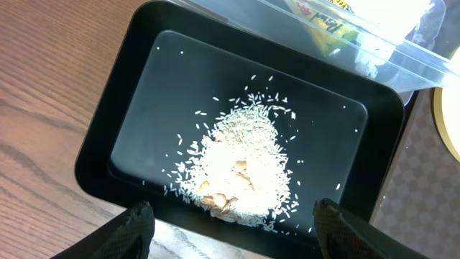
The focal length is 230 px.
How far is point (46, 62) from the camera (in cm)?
24.2
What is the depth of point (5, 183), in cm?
23.7
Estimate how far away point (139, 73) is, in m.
0.242
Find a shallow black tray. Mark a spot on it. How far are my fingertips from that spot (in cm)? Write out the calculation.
Where the fingertips would meet: pixel (229, 212), depth ~ 9.5 cm
Shallow black tray: pixel (165, 80), depth ~ 24.6 cm
Forward = object depth - fingertip depth = 24.6 - 9.5 = 15.1 cm
Right of the fingertips ~ -6.9 cm
Down from the fingertips ~ -8.6 cm
Straight-line distance = sqrt(forward**2 + right**2 + down**2) = sqrt(15.1**2 + (-6.9)**2 + (-8.6)**2) = 18.7 cm
